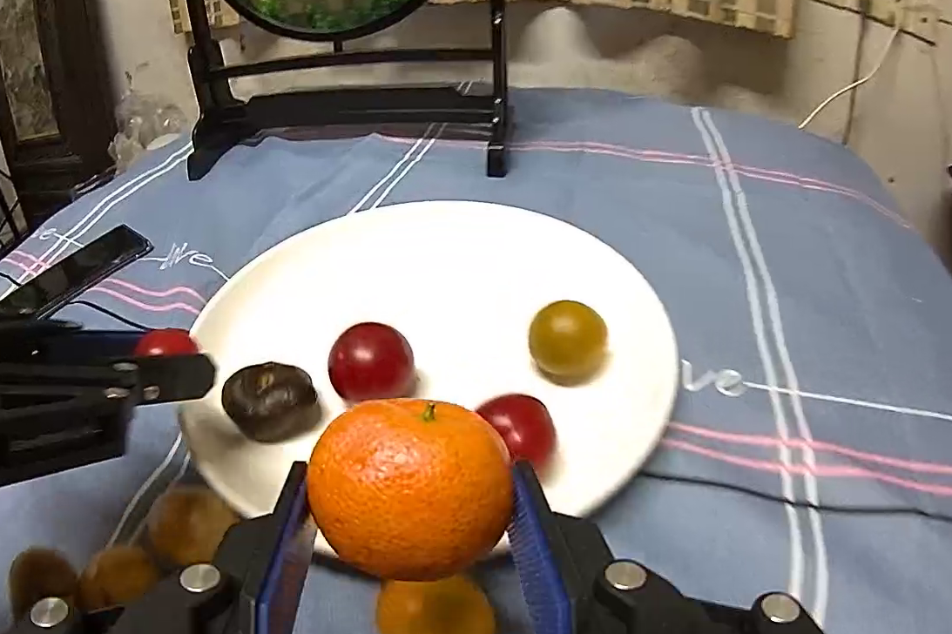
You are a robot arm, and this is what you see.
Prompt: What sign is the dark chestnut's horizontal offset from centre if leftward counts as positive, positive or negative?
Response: positive

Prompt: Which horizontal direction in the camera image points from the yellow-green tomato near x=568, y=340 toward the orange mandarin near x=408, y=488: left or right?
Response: left

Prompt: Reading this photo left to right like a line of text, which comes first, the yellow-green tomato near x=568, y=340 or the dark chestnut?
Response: the dark chestnut

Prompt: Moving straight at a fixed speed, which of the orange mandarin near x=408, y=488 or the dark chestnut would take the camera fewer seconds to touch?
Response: the orange mandarin

